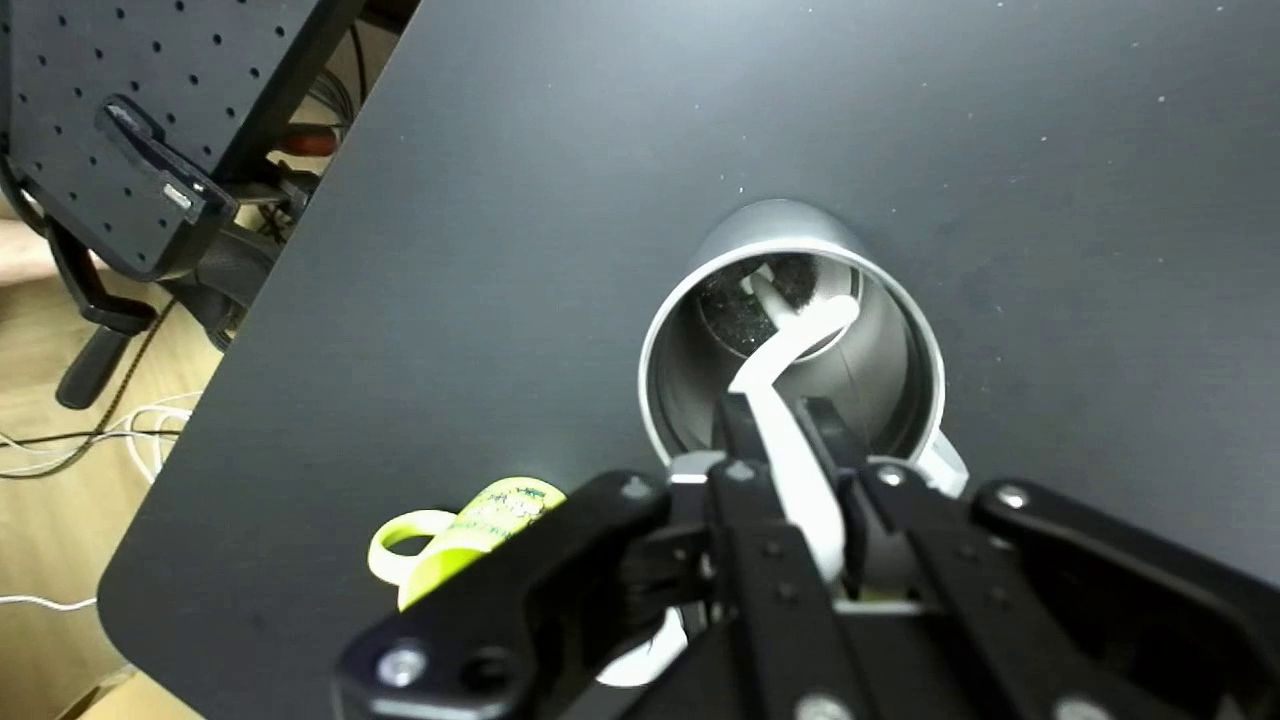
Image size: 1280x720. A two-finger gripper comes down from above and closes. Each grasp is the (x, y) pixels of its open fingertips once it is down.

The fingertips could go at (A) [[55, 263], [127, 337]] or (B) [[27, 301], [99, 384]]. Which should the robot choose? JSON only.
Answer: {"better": "A", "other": "misses"}

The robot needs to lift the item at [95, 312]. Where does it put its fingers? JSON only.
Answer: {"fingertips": [[59, 252], [130, 341]]}

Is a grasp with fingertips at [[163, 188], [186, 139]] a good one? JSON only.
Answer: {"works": true}

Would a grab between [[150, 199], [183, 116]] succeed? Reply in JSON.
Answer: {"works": true}

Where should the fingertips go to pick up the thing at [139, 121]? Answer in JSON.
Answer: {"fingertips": [[162, 206], [197, 126]]}

